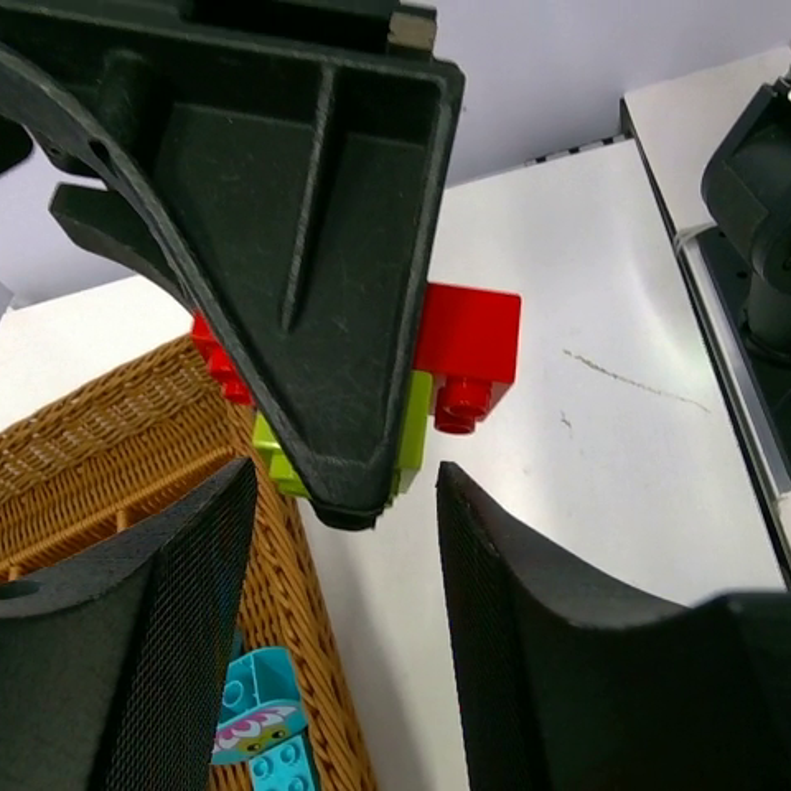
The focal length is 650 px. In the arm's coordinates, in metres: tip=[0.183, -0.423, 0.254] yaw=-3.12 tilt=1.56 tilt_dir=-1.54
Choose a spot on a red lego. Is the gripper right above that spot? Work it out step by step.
Red lego: pixel (472, 325)
Spot straight below the gripper: (343, 476)
Error right in the image ~ 0.038 m
Error up in the image ~ 0.013 m
Image right, in the arm's axes = (cos(yaw), sin(yaw)) = (cos(-3.12), sin(-3.12)) = (-1.000, -0.022)
Image up, in the arm's axes = (-sin(yaw), cos(yaw)) = (0.022, -1.000)
Move = error right * image right + error up * image up = 0.038 * (-1.000, -0.022) + 0.013 * (0.022, -1.000) = (-0.038, -0.014) m
Target = tip + move = (0.183, -0.423) + (-0.038, -0.014) = (0.145, -0.437) m
Distance to move = sqrt((-0.038)**2 + (-0.014)**2) = 0.040 m
Lined up (within 0.02 m)? 0.040 >= 0.02, so no
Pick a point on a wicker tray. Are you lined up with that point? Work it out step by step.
Wicker tray: pixel (109, 454)
Spot straight below the gripper: (343, 476)
Error right in the image ~ -0.310 m
Error up in the image ~ 0.214 m
Image right, in the arm's axes = (cos(yaw), sin(yaw)) = (cos(-3.12), sin(-3.12)) = (-1.000, -0.022)
Image up, in the arm's axes = (-sin(yaw), cos(yaw)) = (0.022, -1.000)
Move = error right * image right + error up * image up = -0.310 * (-1.000, -0.022) + 0.214 * (0.022, -1.000) = (0.315, -0.207) m
Target = tip + move = (0.183, -0.423) + (0.315, -0.207) = (0.498, -0.630) m
Distance to move = sqrt(0.315**2 + (-0.207)**2) = 0.377 m
Lined up (within 0.02 m)? 0.377 >= 0.02, so no
